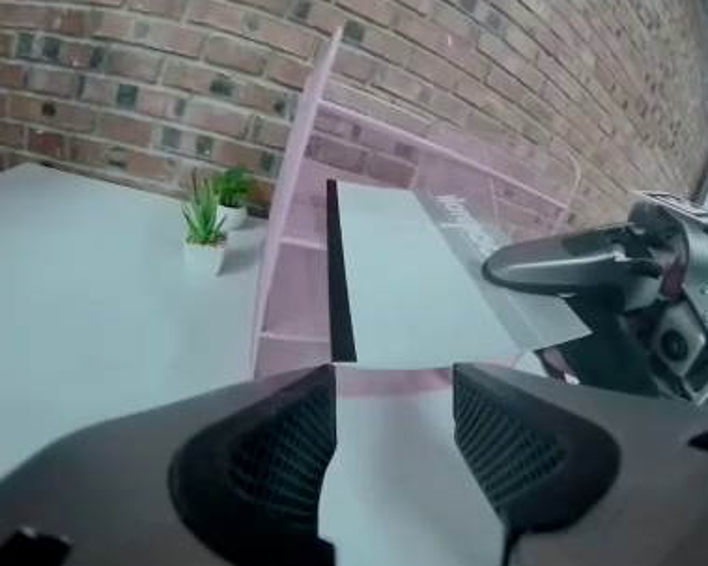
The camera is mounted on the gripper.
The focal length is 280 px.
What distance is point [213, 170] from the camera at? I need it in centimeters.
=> 48.2 centimeters.
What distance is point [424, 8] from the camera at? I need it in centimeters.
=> 37.1 centimeters.
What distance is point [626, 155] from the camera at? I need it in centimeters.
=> 69.9 centimeters.
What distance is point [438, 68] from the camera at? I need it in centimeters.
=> 44.8 centimeters.
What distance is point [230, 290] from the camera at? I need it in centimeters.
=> 34.8 centimeters.
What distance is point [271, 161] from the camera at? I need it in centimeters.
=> 49.8 centimeters.
